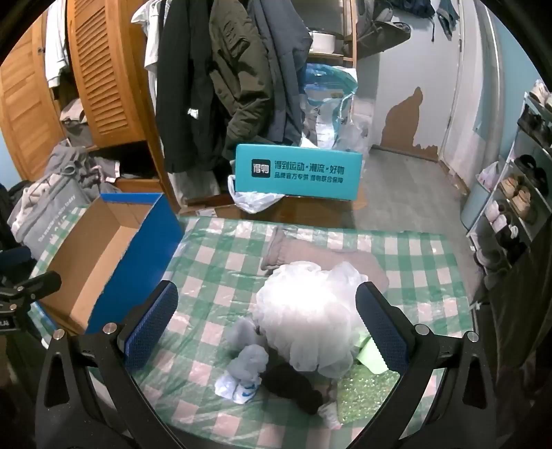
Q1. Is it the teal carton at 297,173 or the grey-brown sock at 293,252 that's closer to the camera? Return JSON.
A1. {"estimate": "grey-brown sock"}

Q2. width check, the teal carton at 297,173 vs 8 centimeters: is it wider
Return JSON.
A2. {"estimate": true}

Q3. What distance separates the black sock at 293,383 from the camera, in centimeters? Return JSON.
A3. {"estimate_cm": 21.3}

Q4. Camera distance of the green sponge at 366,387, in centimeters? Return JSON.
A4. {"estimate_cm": 18.3}

